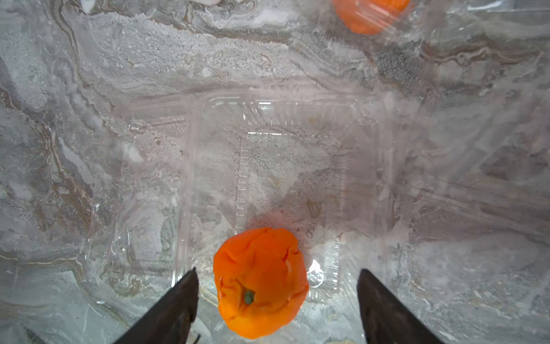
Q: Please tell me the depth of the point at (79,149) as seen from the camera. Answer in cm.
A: 22.3
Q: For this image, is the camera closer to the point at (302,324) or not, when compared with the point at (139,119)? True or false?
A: true
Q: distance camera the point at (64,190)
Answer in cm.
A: 22.4
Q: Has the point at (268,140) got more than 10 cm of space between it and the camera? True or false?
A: true
